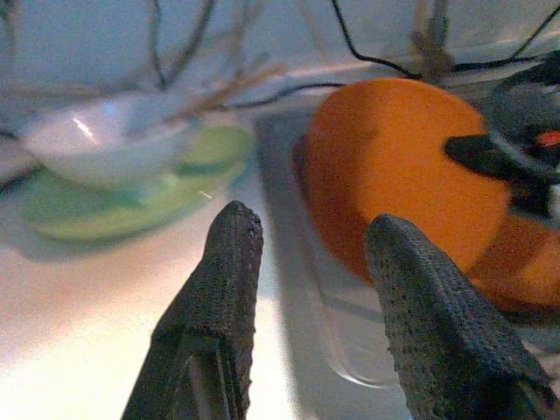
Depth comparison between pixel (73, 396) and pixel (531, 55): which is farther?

It would be pixel (531, 55).

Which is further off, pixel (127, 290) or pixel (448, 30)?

That's pixel (448, 30).

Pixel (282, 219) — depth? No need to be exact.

That's 0.28 m.

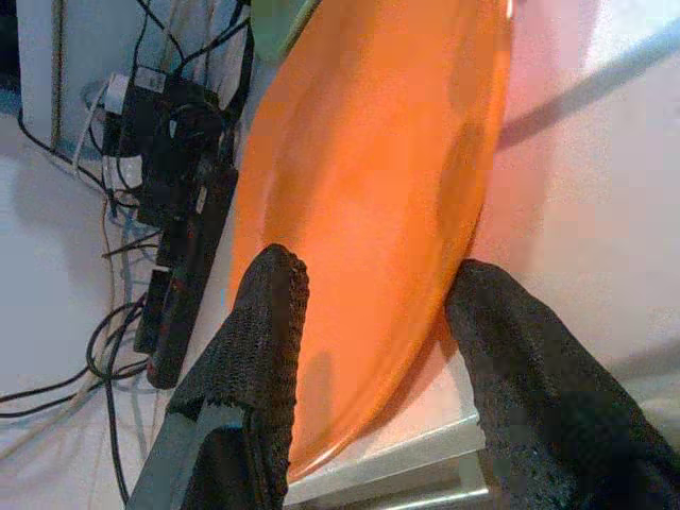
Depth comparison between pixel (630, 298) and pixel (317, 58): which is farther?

It would be pixel (317, 58).

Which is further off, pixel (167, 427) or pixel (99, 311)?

That's pixel (99, 311).

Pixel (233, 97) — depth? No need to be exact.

That's 0.43 m.

